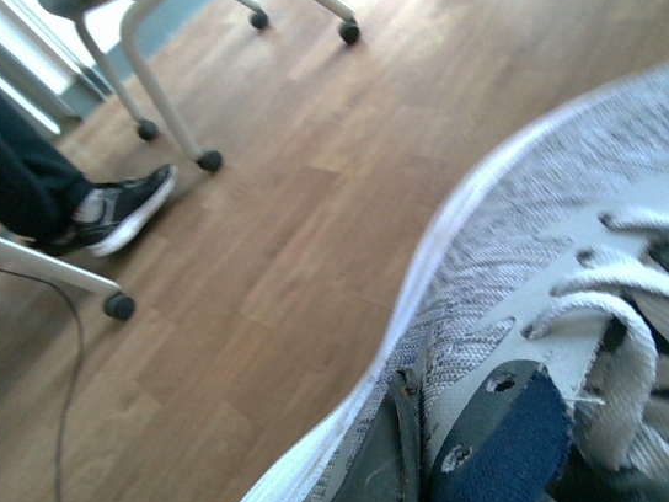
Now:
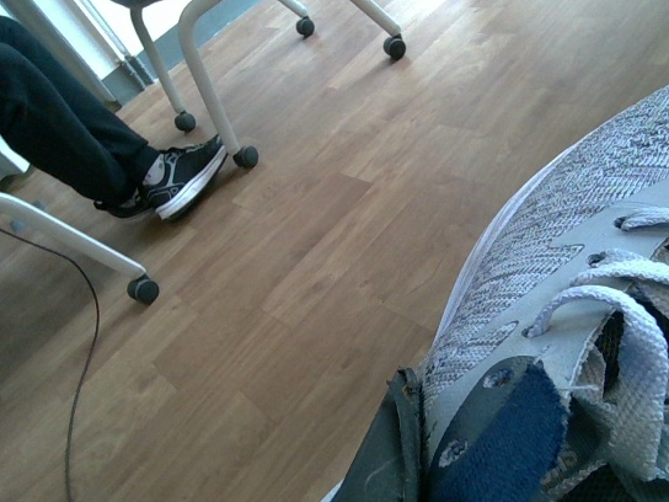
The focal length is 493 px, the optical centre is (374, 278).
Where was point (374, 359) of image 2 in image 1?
[355, 353]
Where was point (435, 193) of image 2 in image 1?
[404, 176]
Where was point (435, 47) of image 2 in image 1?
[393, 26]
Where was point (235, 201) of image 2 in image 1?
[204, 205]
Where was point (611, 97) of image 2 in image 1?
[573, 59]
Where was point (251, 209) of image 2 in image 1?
[221, 212]
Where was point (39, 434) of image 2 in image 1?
[28, 465]
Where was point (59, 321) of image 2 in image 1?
[39, 347]
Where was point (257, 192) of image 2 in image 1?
[226, 194]
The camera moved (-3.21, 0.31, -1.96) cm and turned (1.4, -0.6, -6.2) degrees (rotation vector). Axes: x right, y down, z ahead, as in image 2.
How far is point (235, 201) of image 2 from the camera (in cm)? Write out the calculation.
Match in image 1: (204, 205)
Lens distortion: small
With the camera's turn undone = (204, 205) rotated by (-1.4, 0.6, 6.2) degrees = (219, 200)
Parallax in x = 219 − 235 = -16 px
Pixels from centre = 219 − 374 = -155 px
Depth = (focal length × move right − pixels from centre × move ahead) / parallax = (493 × (-3.21) − (-155) × (-1.96)) / (-16) = (-1582.53 − 303.8) / (-16) = -1886.33 / (-16) = 117.9 cm
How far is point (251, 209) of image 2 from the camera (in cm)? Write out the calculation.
Match in image 1: (221, 212)
Lens distortion: small
With the camera's turn undone = (221, 212) rotated by (-1.4, 0.6, 6.2) degrees = (234, 209)
Parallax in x = 234 − 251 = -17 px
Pixels from centre = 234 − 374 = -140 px
Depth = (focal length × move right − pixels from centre × move ahead) / parallax = (493 × (-3.21) − (-140) × (-1.96)) / (-17) = (-1582.53 − 274.4) / (-17) = -1856.93 / (-17) = 109.2 cm
